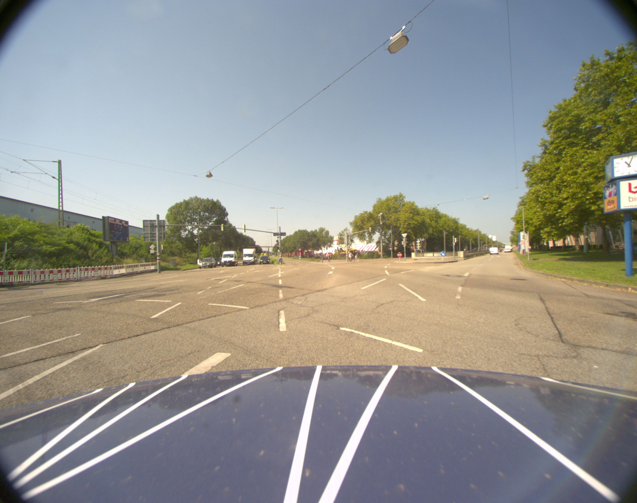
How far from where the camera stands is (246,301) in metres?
7.46

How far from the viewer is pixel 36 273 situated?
16050mm

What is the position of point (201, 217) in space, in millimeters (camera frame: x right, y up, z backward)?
(-21435, 6533, -40551)

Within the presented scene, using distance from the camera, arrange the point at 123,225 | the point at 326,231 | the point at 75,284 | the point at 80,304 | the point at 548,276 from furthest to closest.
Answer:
the point at 326,231
the point at 123,225
the point at 75,284
the point at 548,276
the point at 80,304

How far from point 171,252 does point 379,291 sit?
48781 mm

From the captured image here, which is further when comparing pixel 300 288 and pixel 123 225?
pixel 123 225

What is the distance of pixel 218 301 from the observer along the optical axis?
7.40 metres

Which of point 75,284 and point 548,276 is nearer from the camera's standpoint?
point 548,276

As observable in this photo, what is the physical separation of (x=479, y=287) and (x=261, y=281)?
32.7 ft

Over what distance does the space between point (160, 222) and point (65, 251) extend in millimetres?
7819

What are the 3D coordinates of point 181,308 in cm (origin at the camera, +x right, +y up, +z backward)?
(-415, -165, -674)

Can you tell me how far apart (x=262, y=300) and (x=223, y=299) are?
149 cm

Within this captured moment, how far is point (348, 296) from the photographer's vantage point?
7.81 m

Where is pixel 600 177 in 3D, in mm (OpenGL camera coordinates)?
(20484, 5545, -16333)

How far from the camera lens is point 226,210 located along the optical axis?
44129 millimetres

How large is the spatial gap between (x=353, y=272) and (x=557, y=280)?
10290 millimetres

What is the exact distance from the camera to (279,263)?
39688 millimetres

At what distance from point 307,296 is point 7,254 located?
25.1 m

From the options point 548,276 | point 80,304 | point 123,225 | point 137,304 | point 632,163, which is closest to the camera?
point 137,304

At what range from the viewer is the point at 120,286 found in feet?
46.5

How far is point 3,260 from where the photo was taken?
16.7m

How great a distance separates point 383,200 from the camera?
204ft

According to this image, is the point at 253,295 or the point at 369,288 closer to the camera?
the point at 253,295
